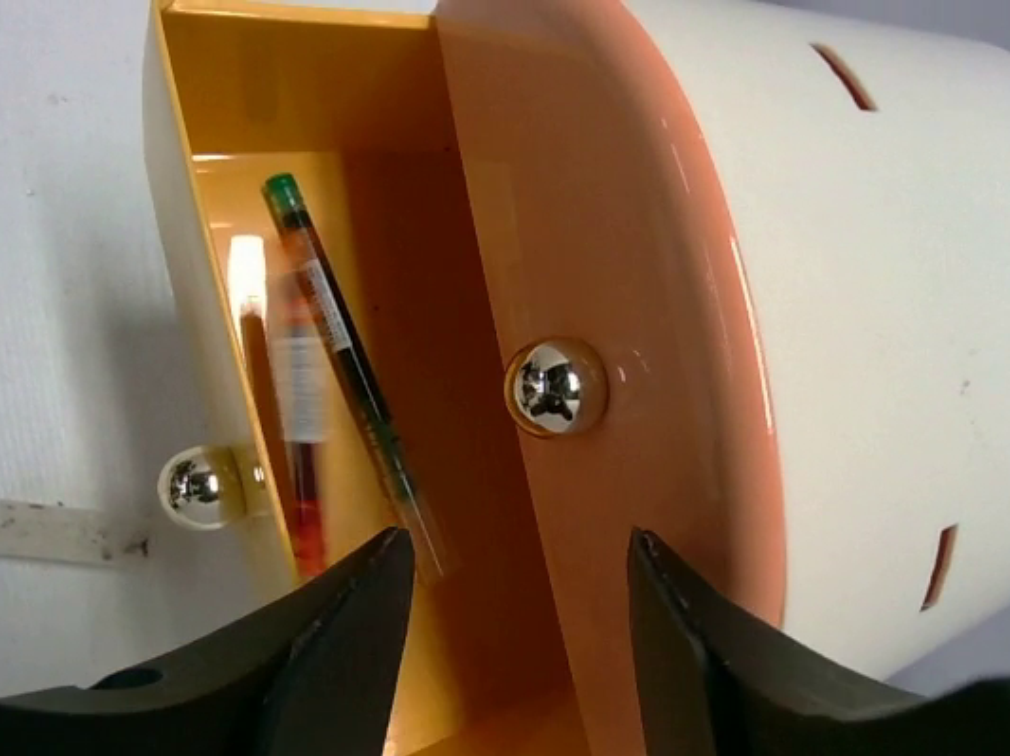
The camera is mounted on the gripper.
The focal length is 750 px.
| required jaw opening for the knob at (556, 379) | 2.2 centimetres |
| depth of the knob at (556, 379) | 16.0 centimetres |
